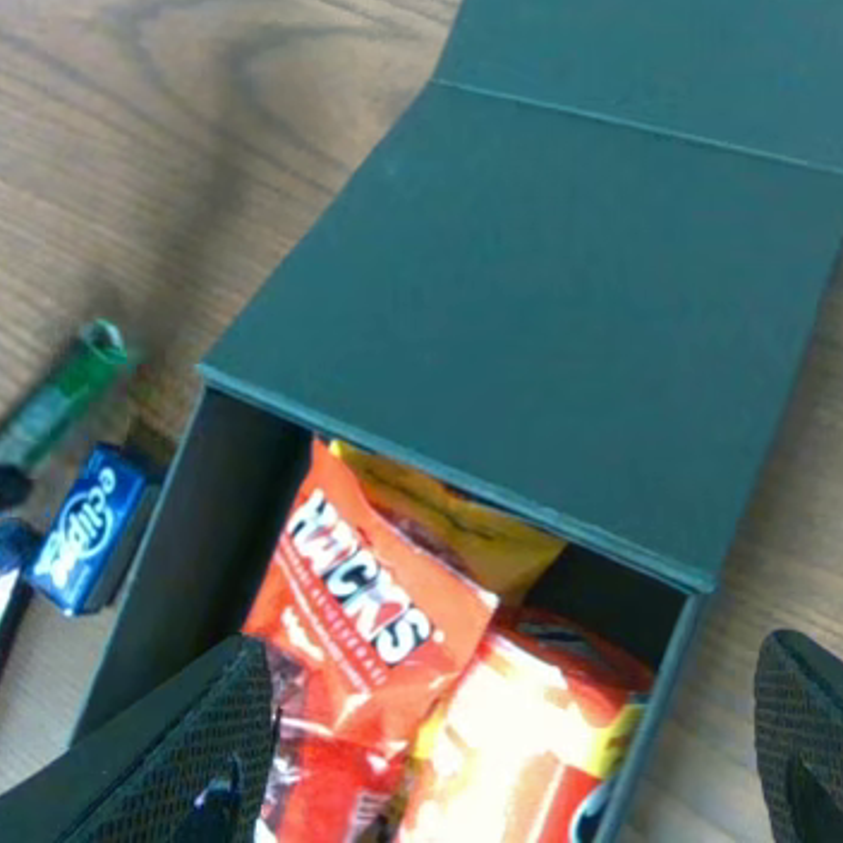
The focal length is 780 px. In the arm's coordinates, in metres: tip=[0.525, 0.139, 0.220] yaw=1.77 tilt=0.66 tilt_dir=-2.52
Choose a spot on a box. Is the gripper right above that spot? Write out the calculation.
Box: pixel (528, 319)
Where the gripper would land: (675, 587)
Offset right in the picture ~ -0.045 m
Offset up in the picture ~ 0.099 m
Picture right, in the arm's axes = (cos(yaw), sin(yaw)) = (cos(1.77), sin(1.77)) = (-0.198, 0.980)
Picture up, in the arm's axes = (-sin(yaw), cos(yaw)) = (-0.980, -0.198)
Move = offset right * picture right + offset up * picture up = -0.045 * (-0.198, 0.980) + 0.099 * (-0.980, -0.198) = (-0.088, -0.064) m
New position = tip + move = (0.525, 0.139) + (-0.088, -0.064) = (0.437, 0.075) m
Length of the move = sqrt((-0.088)**2 + (-0.064)**2) = 0.109 m
Lined up (within 0.02 m)? 0.109 >= 0.02, so no
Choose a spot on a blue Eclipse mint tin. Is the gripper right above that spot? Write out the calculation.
Blue Eclipse mint tin: pixel (82, 563)
Where the gripper would land: (675, 587)
Offset right in the picture ~ -0.276 m
Offset up in the picture ~ 0.005 m
Picture right, in the arm's axes = (cos(yaw), sin(yaw)) = (cos(1.77), sin(1.77)) = (-0.198, 0.980)
Picture up, in the arm's axes = (-sin(yaw), cos(yaw)) = (-0.980, -0.198)
Move = offset right * picture right + offset up * picture up = -0.276 * (-0.198, 0.980) + 0.005 * (-0.980, -0.198) = (0.050, -0.271) m
New position = tip + move = (0.525, 0.139) + (0.050, -0.271) = (0.575, -0.132) m
Length of the move = sqrt(0.050**2 + (-0.271)**2) = 0.276 m
Lined up (within 0.02 m)? 0.276 >= 0.02, so no
